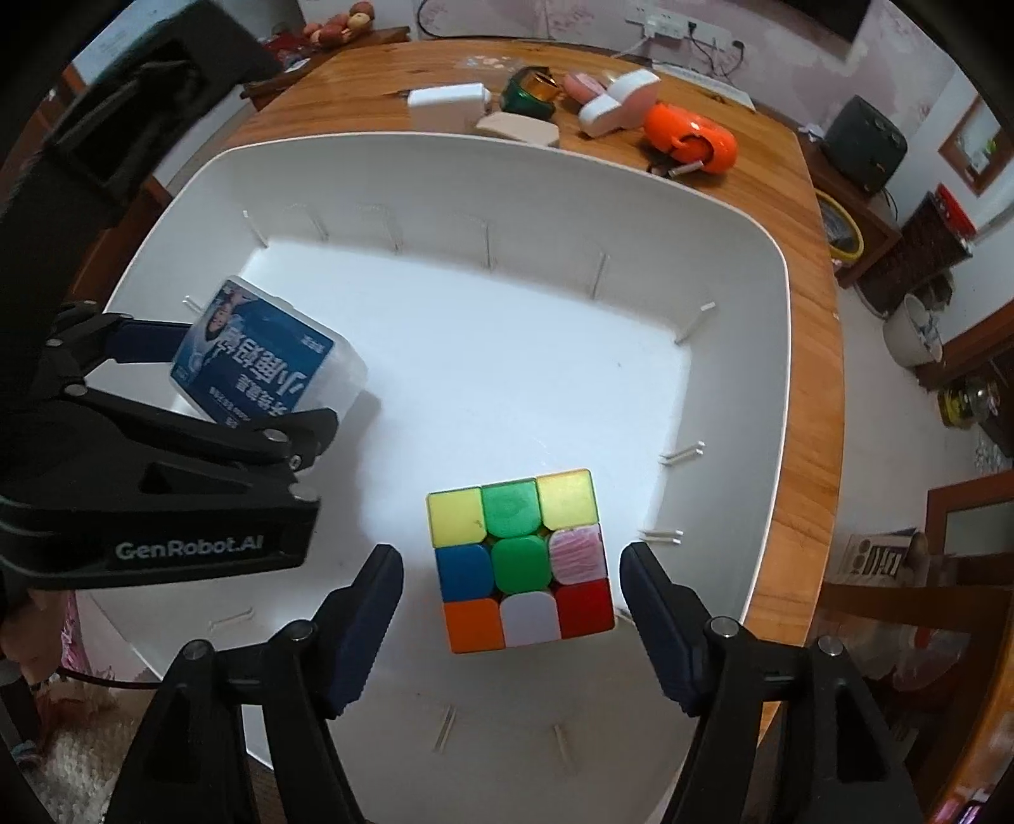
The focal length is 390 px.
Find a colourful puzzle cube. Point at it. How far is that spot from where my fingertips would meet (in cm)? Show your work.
Where the fingertips would meet: at (516, 556), depth ~ 12.9 cm
Colourful puzzle cube: at (523, 576), depth ~ 11.6 cm
Forward = object depth - fingertip depth = 11.6 - 12.9 = -1.3 cm
Right of the fingertips ~ 0.2 cm
Down from the fingertips ~ 0.3 cm
Distance = sqrt(forward**2 + right**2 + down**2) = sqrt((-1.3)**2 + 0.2**2 + 0.3**2) = 1.3 cm
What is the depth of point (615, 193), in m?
0.132
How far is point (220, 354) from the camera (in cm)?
12.3
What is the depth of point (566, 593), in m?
0.115
